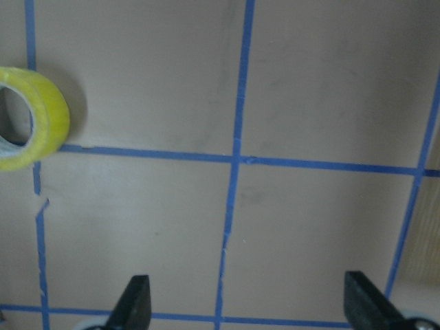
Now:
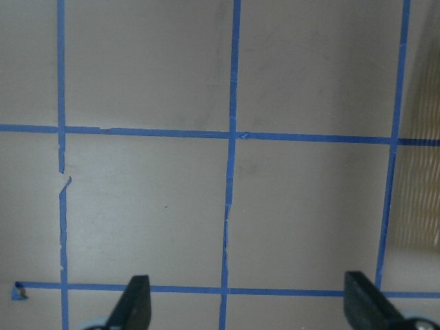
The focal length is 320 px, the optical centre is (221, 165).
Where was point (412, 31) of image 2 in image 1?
out of view
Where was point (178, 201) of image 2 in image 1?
[171, 229]
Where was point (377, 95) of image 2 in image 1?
[407, 119]
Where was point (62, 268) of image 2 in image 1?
[42, 292]
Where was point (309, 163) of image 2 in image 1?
[320, 193]
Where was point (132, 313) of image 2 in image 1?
on the gripper
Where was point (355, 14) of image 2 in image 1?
[393, 20]
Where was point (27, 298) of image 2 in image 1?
[4, 320]
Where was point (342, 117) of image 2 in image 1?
[363, 144]
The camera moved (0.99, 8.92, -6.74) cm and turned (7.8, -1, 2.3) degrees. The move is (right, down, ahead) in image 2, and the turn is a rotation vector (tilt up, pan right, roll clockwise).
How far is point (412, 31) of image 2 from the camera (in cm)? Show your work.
In image 1: out of view, so can't triangulate
Depth ~ 44.8 cm
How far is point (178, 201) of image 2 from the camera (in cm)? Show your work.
In image 1: (171, 229)
Lens distortion: small
Corrected for the turn = (171, 229) rotated by (-7.8, 1, -2.3) degrees = (179, 278)
Shift in y = 278 - 201 = 77 px
Pixels from centre = 278 - 165 = 113 px
Depth = (focal length * move down - pixels from centre * move ahead) / shift = (320 * 8.92 - 113 * (-6.74)) / 77 = (2854.4 - (-761.62)) / 77 = 3616.02 / 77 = 47.0 cm
